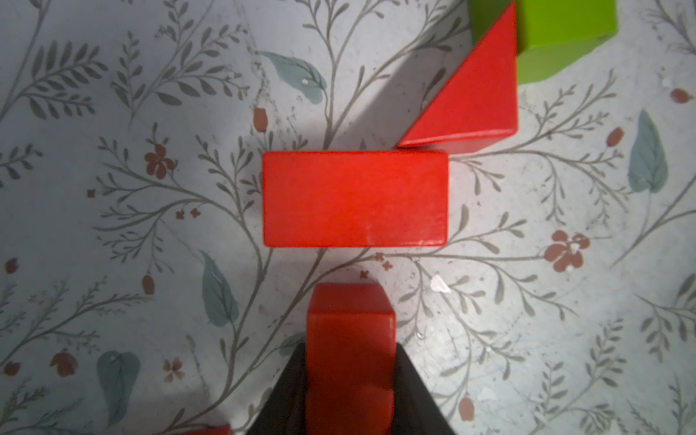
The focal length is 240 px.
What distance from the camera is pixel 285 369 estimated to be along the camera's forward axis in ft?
0.259

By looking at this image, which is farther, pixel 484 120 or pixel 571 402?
pixel 571 402

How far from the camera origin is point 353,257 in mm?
105

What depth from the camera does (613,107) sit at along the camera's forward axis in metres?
0.102

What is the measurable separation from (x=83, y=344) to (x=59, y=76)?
10.9cm

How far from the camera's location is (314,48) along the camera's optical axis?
0.332 ft

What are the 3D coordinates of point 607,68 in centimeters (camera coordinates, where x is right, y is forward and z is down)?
(10.8, 10.1, -5.8)

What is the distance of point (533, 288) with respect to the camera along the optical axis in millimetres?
106

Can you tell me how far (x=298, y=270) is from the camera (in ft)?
0.347

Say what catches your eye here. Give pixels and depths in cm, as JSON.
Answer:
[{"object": "red block", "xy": [350, 331], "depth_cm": 7.9}, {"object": "red brick", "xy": [355, 198], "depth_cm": 7.6}, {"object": "red wedge", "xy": [474, 102], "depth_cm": 7.7}, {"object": "green brick", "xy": [564, 26], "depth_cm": 7.5}]

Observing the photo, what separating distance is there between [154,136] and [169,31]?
0.135ft

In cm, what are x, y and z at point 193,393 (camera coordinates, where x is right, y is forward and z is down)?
(-6.9, 10.8, 7.4)

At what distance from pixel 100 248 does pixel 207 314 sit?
2.11 inches

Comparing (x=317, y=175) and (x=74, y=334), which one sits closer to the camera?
(x=317, y=175)

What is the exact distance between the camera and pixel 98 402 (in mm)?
109

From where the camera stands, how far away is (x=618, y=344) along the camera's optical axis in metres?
0.107

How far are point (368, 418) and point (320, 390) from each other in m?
0.018
